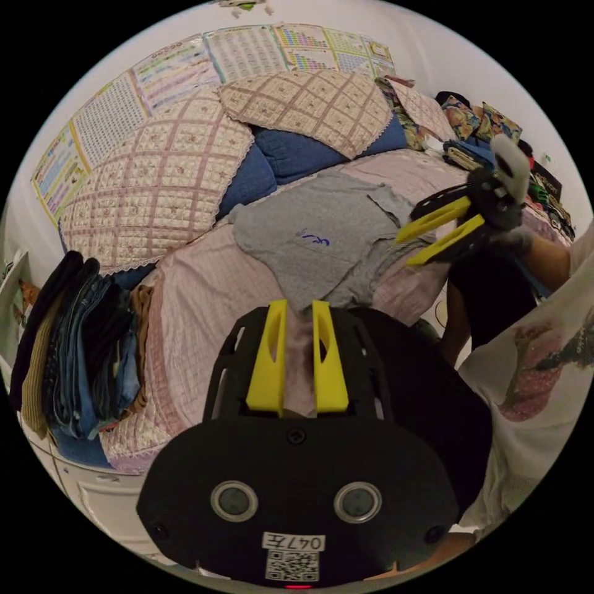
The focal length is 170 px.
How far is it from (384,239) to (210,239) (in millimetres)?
588

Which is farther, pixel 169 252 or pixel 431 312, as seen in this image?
pixel 431 312

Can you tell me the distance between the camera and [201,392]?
29.0 cm

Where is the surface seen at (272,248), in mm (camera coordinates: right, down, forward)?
(-74, -147, 453)

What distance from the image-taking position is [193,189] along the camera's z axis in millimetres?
531

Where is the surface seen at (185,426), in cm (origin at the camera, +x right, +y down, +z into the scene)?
(-24.3, 26.1, 26.5)

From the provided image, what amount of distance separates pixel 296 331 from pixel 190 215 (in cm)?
65.1

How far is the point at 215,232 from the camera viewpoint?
0.604 m

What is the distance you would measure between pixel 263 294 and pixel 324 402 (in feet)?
1.096

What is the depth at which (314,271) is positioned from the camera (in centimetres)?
37.7

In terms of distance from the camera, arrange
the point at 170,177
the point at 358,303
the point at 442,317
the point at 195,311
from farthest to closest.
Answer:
the point at 442,317 → the point at 170,177 → the point at 195,311 → the point at 358,303

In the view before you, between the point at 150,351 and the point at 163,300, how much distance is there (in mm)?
168

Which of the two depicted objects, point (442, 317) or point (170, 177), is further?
point (442, 317)

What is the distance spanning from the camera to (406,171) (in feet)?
1.971

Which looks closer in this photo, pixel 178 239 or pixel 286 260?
pixel 286 260

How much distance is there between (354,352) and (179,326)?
459 millimetres

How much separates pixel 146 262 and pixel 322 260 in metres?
0.739

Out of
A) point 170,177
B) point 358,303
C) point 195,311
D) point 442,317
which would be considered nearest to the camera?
point 358,303

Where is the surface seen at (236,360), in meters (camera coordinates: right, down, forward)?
(-0.030, 0.027, 0.077)

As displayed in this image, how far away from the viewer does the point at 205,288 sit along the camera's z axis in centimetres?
43.3

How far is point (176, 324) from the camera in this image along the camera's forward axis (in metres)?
0.391

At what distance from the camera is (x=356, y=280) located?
347 mm

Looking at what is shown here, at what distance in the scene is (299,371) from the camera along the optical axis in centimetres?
28.6
